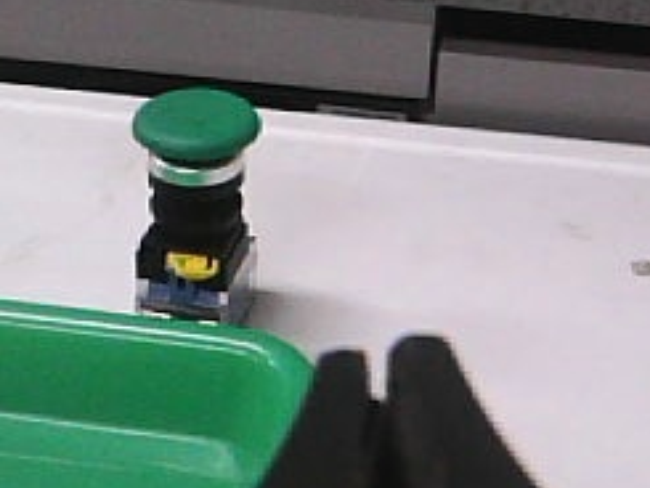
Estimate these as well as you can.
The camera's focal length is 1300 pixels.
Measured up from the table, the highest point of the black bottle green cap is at eight centimetres.
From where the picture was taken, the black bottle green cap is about thirty-nine centimetres away.
